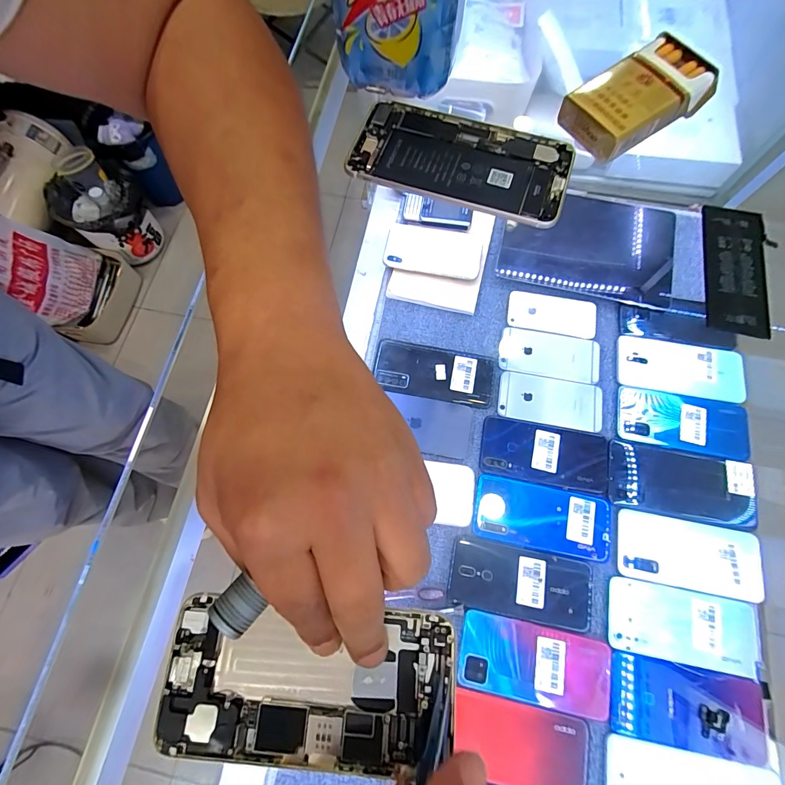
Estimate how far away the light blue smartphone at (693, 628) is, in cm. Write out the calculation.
Edges: (608, 610), (760, 644)
Physical size across the line of sight ~ 17.3 cm
Apparent size = sqrt((760 - 608)**2 + (644 - 610)**2) = 156 px
Focal length ~ 380 px
Depth = focal length * physical size / apparent size = 380 * 17.3 / 156 = 42.1 cm
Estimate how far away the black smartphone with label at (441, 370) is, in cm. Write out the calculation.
Edges: (374, 363), (494, 386)
Physical size across the line of sight ~ 16.7 cm
Apparent size = sqrt((494 - 374)**2 + (386 - 363)**2) = 122 px
Depth = focal length * physical size / apparent size = 380 * 16.7 / 122 = 52.0 cm
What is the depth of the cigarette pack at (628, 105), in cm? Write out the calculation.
Edges: (575, 142), (705, 58)
Physical size across the line of sight ~ 11.2 cm
Apparent size = sqrt((705 - 575)**2 + (142 - 58)**2) = 155 px
Depth = focal length * physical size / apparent size = 380 * 11.2 / 155 = 27.5 cm
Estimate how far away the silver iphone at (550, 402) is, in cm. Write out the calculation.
Edges: (498, 393), (602, 410)
Physical size across the line of sight ~ 14.1 cm
Apparent size = sqrt((602 - 498)**2 + (410 - 393)**2) = 105 px
Depth = focal length * physical size / apparent size = 380 * 14.1 / 105 = 51.0 cm
